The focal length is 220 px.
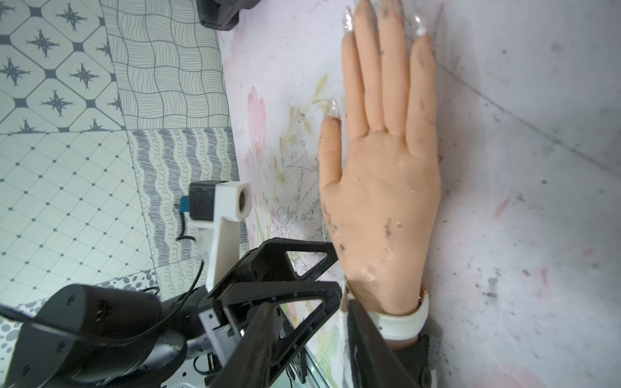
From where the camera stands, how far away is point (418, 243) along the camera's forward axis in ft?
0.390

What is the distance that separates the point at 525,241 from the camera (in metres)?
0.100

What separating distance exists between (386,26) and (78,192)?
72.7 centimetres

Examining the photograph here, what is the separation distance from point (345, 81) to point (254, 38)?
29.0cm

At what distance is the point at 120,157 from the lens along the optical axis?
55.5cm

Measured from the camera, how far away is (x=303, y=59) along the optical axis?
24.0 centimetres

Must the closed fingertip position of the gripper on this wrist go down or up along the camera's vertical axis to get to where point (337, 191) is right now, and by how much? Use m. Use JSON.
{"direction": "up", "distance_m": 0.049}

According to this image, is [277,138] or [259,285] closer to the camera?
[259,285]

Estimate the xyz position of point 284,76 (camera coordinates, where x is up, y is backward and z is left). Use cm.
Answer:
(14.0, -28.9, 3.1)

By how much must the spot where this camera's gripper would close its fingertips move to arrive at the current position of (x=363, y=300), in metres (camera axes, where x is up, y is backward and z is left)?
(-0.015, -0.042, -0.035)

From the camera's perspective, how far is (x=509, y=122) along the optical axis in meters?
0.098

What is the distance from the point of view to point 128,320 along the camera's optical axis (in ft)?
0.529

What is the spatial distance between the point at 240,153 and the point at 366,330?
57.6cm

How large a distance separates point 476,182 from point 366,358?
3.88 inches

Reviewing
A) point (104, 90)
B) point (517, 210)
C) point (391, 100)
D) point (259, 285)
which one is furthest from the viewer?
point (104, 90)

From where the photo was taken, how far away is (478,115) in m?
0.108

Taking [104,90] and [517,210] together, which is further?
[104,90]

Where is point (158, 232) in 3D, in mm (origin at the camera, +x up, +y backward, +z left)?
(-111, -611, 419)

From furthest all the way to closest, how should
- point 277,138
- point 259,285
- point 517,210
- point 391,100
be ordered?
1. point 277,138
2. point 259,285
3. point 391,100
4. point 517,210

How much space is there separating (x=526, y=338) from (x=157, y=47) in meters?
0.797

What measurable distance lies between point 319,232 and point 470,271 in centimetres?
17.0

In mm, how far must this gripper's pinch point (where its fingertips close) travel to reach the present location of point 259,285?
72

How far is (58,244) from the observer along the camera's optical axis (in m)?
0.516

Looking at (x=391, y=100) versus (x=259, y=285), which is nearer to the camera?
(x=391, y=100)

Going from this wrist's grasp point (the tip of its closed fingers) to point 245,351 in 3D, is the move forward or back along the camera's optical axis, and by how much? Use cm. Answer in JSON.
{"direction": "back", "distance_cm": 2.8}

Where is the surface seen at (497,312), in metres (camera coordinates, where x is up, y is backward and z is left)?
(-0.060, -0.114, -0.100)

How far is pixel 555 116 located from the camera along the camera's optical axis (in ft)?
0.281
